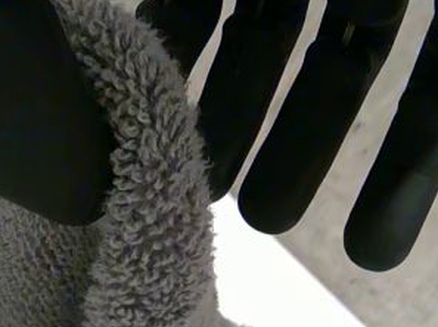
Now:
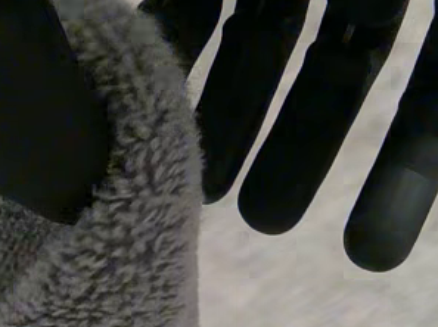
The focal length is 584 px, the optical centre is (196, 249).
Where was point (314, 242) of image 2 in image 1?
out of view
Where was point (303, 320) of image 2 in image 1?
out of view
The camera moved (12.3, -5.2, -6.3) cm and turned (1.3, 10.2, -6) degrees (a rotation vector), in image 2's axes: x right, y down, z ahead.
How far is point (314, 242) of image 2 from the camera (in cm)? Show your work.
Same point in image 1: out of view, so can't triangulate
Depth by eye ~ 65.1 cm
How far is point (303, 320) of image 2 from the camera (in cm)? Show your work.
Same point in image 1: out of view, so can't triangulate
Depth by eye ~ 66.0 cm
